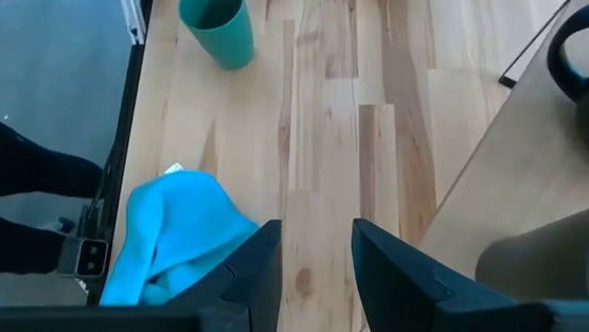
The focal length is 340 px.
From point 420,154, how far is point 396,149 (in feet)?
0.09

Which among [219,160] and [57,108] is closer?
[219,160]

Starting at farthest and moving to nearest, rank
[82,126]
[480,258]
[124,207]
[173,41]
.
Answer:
[82,126]
[173,41]
[124,207]
[480,258]

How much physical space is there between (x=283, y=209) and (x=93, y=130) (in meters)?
1.37

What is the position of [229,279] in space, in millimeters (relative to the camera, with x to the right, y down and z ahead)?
(-13, 22, 65)

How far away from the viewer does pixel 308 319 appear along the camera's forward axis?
38.3cm

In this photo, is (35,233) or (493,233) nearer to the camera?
(493,233)

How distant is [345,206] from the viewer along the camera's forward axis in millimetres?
415

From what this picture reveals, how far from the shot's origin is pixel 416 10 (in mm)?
479

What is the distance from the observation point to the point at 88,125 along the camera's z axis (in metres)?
1.48

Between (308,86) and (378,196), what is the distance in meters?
0.17

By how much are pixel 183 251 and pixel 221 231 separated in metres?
0.05

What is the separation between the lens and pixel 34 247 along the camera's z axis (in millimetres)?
978

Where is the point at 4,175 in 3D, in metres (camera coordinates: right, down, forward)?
(-0.721, 0.024, 0.835)

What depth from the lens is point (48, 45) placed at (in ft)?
5.41

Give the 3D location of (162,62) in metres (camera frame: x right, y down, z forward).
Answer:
(-0.196, -0.154, 0.511)

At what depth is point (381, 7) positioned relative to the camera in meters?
0.49

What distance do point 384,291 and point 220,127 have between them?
0.41 meters

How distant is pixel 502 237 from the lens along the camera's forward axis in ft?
0.82

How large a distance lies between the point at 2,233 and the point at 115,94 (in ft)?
2.65

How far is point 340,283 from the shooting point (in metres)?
0.39

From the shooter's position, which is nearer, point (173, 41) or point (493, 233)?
point (493, 233)

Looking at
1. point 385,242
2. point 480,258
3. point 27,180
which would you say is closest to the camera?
point 385,242
